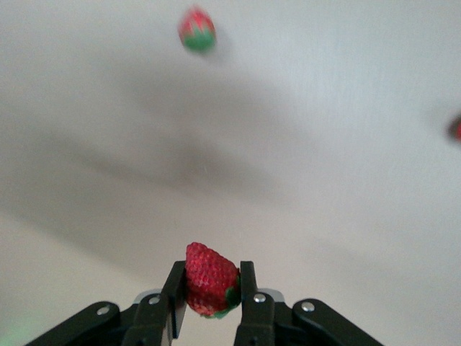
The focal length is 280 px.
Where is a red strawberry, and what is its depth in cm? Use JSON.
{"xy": [213, 277], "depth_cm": 13.7}
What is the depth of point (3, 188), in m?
0.319
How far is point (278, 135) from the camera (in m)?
0.263
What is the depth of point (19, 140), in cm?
29.5
